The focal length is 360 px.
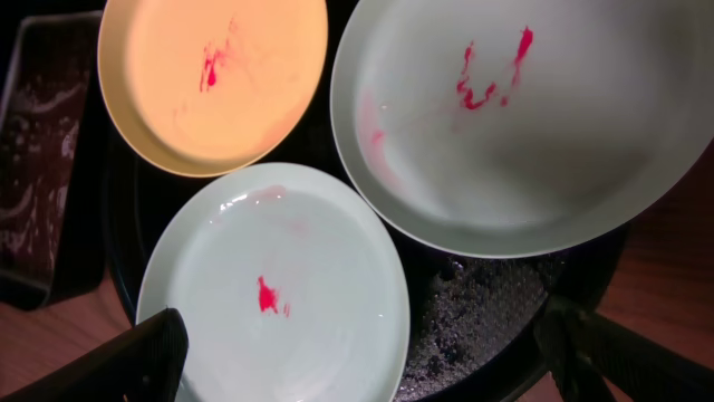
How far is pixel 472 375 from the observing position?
7.74 inches

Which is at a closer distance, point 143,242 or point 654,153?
point 654,153

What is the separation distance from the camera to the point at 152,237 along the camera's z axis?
28.1 cm

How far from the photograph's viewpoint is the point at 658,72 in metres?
0.161

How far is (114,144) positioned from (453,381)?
0.981ft

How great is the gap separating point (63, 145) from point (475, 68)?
357 millimetres

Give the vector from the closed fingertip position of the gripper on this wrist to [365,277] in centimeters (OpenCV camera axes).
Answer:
(0.7, 1.1, 11.6)

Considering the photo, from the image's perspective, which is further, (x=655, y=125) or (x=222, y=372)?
(x=222, y=372)

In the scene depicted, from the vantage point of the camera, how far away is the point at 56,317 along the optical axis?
0.322 metres

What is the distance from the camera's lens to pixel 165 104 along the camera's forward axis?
275 mm

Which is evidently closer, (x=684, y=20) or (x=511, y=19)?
(x=684, y=20)

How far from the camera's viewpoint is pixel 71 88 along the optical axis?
1.083 ft

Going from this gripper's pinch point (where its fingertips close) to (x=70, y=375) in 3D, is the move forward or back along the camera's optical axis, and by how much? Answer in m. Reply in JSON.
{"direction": "back", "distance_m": 0.032}

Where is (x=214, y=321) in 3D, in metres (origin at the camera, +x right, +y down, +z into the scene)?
(-0.093, 0.081, 0.241)

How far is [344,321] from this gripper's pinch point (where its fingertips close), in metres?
0.123

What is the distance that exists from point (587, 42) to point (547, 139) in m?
0.049

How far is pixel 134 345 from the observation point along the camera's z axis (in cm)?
7.5

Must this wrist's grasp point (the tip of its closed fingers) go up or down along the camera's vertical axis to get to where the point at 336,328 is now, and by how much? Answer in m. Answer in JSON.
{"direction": "down", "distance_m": 0.042}

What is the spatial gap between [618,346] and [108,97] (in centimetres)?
32.6

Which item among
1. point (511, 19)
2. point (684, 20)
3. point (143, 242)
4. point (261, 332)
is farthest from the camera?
point (143, 242)

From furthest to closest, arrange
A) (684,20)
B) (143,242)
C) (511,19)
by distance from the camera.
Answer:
(143,242) > (511,19) > (684,20)

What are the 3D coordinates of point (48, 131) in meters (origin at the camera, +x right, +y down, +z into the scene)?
(-0.287, -0.064, 0.337)

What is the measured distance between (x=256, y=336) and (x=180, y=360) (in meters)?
0.146

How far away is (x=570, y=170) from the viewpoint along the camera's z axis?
17.6cm

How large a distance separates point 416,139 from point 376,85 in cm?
4.3

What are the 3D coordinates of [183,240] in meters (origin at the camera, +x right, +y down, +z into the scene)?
(-0.117, 0.028, 0.249)

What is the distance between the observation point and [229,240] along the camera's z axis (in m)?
0.245
